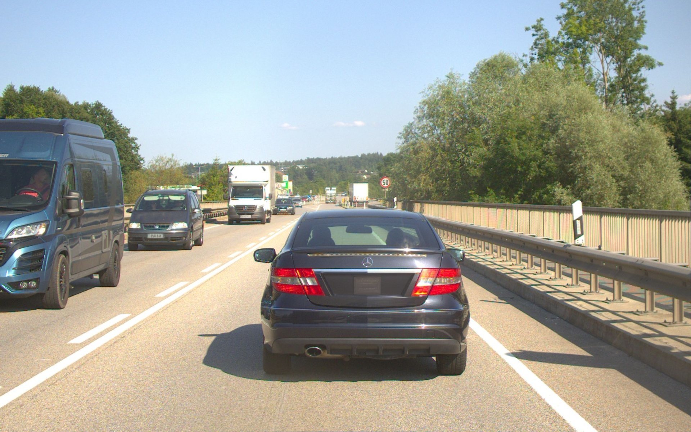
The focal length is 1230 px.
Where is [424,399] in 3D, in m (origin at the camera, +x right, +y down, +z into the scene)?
(0.61, 1.40, 9.25)

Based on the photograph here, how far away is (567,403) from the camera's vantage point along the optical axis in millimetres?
9048

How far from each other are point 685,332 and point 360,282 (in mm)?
4460

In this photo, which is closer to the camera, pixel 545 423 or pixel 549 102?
pixel 545 423

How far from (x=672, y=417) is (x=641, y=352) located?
300cm

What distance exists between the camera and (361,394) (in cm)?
934

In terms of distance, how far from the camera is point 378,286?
9149mm

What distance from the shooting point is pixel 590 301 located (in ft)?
50.9

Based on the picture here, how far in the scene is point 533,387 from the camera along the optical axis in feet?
31.8

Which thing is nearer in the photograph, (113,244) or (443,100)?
(113,244)

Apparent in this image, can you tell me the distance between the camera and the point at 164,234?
3371cm

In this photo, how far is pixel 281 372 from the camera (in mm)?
9483

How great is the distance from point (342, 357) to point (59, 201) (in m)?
9.39

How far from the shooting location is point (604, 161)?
183 feet

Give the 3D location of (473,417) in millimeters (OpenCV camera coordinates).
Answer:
(888, 1399, 8433)

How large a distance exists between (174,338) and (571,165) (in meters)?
46.4

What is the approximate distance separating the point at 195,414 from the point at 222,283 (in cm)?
1201

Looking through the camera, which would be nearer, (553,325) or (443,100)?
(553,325)

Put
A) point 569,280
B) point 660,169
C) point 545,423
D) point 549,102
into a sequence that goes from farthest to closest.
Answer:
point 549,102, point 660,169, point 569,280, point 545,423

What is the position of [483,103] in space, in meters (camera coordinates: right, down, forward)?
(7.60, -5.82, 66.95)

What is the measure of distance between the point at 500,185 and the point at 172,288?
50724 millimetres

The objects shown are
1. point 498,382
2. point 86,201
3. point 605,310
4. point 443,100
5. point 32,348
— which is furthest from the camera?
point 443,100

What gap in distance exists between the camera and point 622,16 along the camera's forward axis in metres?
77.4
